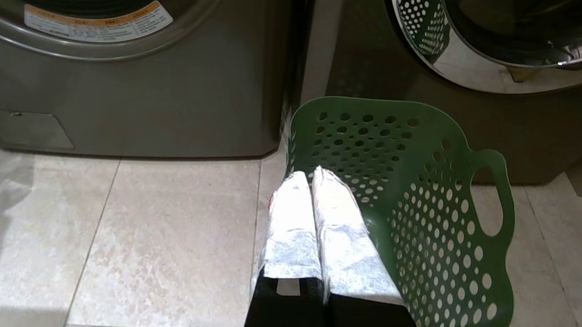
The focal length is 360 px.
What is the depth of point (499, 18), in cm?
53.5
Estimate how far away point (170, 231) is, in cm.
76.5
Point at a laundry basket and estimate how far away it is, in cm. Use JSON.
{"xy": [424, 217], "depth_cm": 65.1}
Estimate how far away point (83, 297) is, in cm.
67.5
